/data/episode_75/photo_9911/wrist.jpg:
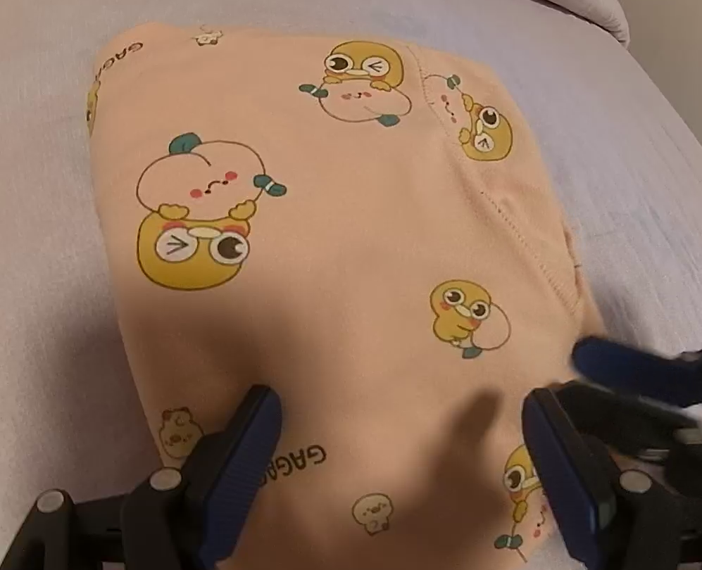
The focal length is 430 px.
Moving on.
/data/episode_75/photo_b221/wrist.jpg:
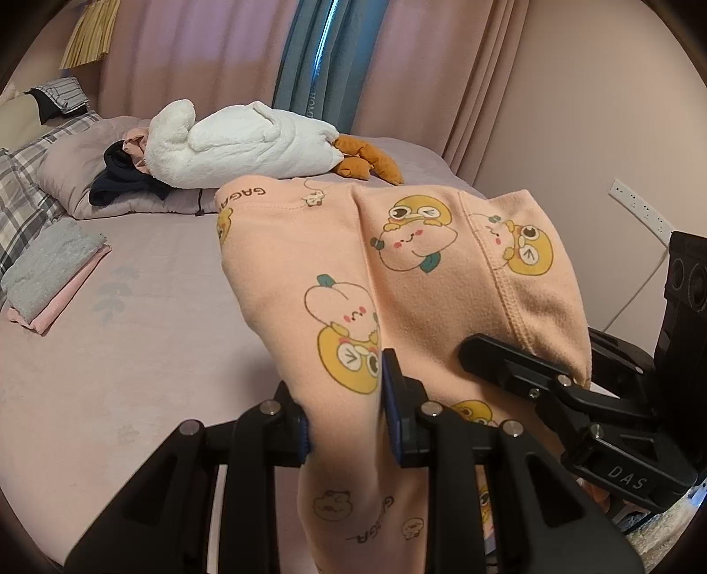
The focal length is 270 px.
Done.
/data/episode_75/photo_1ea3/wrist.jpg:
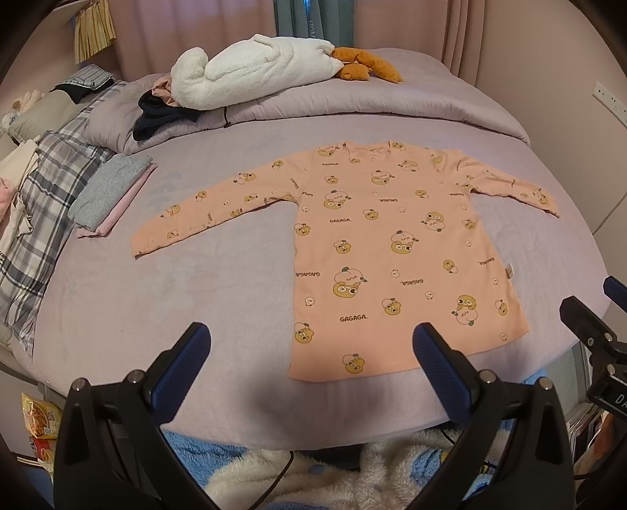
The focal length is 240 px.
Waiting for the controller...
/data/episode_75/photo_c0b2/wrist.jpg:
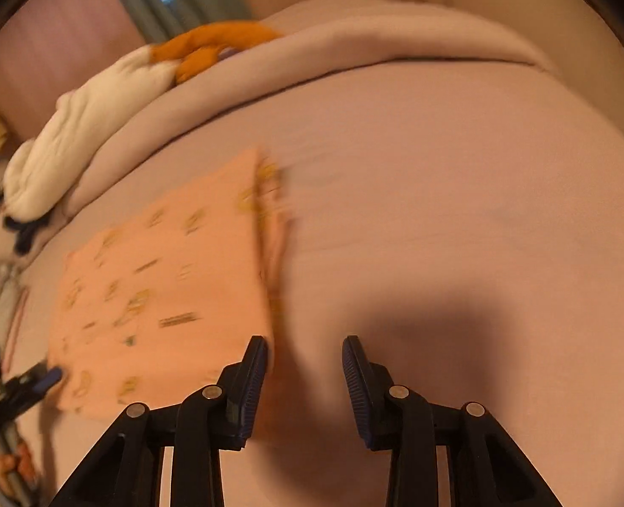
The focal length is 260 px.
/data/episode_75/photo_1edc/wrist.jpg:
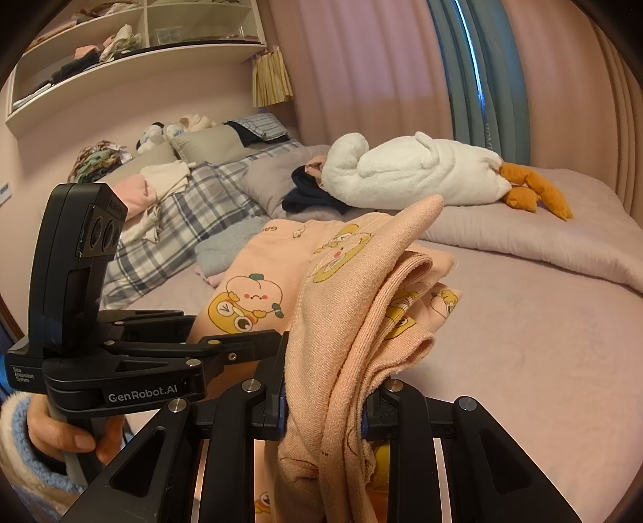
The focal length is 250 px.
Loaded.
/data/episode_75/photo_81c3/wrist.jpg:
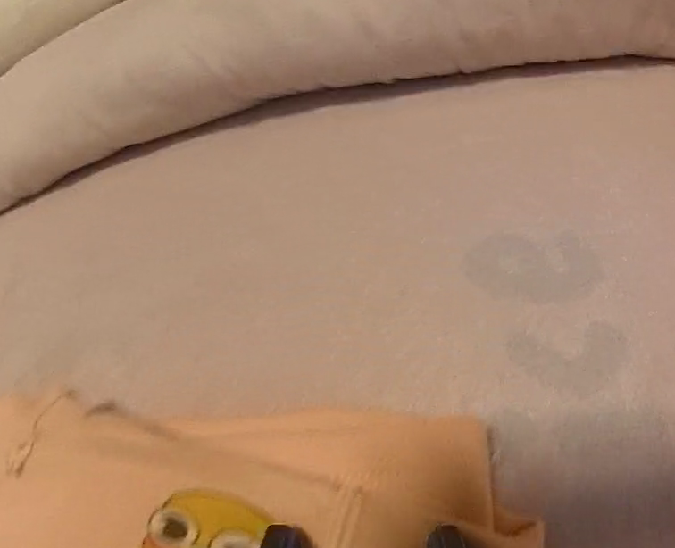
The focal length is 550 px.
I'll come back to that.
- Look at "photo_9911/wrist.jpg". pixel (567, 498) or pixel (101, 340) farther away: pixel (101, 340)
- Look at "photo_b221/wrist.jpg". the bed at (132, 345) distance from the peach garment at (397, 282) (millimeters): 378
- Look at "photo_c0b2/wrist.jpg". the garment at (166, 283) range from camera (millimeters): 176
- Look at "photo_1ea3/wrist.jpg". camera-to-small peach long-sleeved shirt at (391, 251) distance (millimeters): 342
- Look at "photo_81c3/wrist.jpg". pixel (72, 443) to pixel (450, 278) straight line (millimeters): 121
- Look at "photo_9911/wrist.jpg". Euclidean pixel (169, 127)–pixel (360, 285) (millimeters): 81
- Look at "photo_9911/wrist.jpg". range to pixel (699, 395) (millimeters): 119
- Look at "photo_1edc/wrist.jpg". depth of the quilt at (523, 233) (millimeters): 406
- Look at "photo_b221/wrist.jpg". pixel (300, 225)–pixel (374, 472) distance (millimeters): 107
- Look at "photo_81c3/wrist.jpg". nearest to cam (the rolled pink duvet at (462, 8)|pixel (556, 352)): pixel (556, 352)
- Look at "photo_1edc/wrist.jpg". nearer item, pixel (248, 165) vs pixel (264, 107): pixel (248, 165)
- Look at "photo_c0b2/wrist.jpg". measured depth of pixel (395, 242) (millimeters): 153
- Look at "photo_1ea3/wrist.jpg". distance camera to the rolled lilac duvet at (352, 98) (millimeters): 550
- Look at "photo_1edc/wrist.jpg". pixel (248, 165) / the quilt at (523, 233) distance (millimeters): 985
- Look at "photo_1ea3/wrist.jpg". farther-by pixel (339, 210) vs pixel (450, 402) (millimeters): 322
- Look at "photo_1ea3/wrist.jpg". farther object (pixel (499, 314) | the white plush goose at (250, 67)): white plush goose at (250, 67)
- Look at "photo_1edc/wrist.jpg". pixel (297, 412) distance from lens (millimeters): 71
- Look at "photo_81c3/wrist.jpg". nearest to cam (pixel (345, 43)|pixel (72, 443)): pixel (72, 443)
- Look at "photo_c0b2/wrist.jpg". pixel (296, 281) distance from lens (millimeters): 160
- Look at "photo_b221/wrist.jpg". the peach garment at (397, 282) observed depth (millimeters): 122
